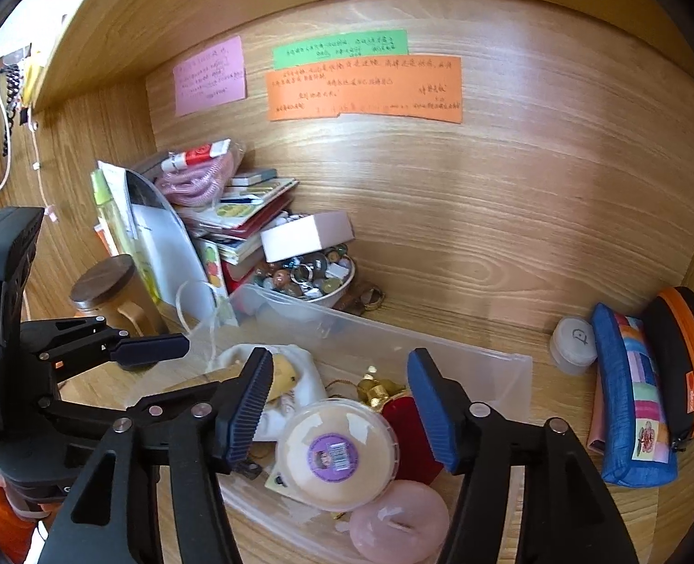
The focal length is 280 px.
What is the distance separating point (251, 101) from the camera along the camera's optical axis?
27.4 centimetres

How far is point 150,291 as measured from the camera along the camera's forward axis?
359 millimetres

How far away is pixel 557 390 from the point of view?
21.4 cm

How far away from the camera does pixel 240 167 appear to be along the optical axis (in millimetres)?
334

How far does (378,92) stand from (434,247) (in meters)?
0.17

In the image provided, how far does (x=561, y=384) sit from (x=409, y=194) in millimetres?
257

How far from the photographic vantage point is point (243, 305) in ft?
0.86

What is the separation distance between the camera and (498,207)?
239 mm

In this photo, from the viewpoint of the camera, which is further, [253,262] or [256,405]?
[253,262]

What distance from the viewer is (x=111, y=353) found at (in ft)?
0.42

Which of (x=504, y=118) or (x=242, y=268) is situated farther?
(x=242, y=268)

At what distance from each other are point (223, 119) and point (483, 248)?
349 millimetres

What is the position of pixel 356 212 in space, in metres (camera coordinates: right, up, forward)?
(0.011, 0.077, 0.309)

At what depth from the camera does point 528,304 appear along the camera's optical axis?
273mm

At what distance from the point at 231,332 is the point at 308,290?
8.6 centimetres

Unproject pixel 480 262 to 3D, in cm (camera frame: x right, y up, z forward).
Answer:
(14.1, 2.1, 27.7)

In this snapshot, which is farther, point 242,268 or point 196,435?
point 242,268

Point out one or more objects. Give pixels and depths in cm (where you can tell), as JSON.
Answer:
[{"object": "blue pencil case", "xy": [632, 407]}, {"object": "purple label", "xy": [338, 452], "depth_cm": 13.3}, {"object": "pink round lid", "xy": [397, 522], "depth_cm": 11.3}, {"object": "white cloth pouch", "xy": [308, 370], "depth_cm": 23.2}, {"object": "clear plastic bin", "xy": [486, 364]}, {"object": "red box", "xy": [412, 439], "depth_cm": 17.3}]
